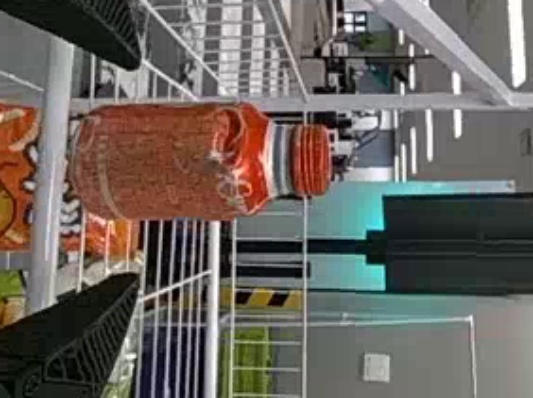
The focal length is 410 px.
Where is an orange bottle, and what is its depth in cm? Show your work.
Location: (176, 161)
Endpoints: (70, 162), (329, 162)
Span in pixels = 329 − 70 = 259 px
Physical span ≈ 12.9 cm
Distance from the camera = focal length × physical span / span in pixels = 410 × 12.9 / 259 = 20.4 cm
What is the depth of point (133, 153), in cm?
19.9
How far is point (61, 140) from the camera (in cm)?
19.7
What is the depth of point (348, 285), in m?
1.94
